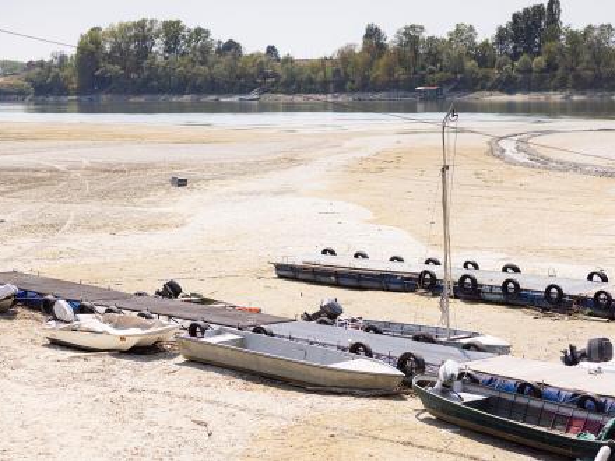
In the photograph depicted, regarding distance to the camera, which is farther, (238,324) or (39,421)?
(238,324)

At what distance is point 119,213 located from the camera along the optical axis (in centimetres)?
4810

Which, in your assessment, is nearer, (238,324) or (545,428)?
(545,428)

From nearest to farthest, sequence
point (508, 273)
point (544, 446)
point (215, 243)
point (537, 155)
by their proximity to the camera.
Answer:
point (544, 446) → point (508, 273) → point (215, 243) → point (537, 155)

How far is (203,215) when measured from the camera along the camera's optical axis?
1858 inches

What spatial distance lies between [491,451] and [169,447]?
5.57m

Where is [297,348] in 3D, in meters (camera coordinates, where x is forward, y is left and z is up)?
(23.39, 0.23, -2.57)

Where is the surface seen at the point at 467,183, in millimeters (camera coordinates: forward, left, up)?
(54159, -8090, 2367)

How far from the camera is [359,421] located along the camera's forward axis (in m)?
20.0

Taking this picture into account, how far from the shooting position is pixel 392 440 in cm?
1892

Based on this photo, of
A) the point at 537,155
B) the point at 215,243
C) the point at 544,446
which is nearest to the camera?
the point at 544,446

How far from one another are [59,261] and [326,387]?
61.2ft

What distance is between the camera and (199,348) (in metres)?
24.2

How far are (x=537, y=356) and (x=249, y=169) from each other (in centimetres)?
4134

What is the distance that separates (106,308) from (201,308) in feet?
8.16

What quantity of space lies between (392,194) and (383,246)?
40.1 feet

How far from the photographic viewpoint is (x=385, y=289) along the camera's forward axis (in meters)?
33.3

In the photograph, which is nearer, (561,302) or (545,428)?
(545,428)

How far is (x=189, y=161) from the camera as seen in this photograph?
69.7 metres

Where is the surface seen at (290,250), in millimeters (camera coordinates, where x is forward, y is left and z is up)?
(39260, 639, -741)

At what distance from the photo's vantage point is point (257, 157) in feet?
239

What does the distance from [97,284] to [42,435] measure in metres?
15.0

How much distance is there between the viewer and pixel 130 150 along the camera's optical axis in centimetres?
7897
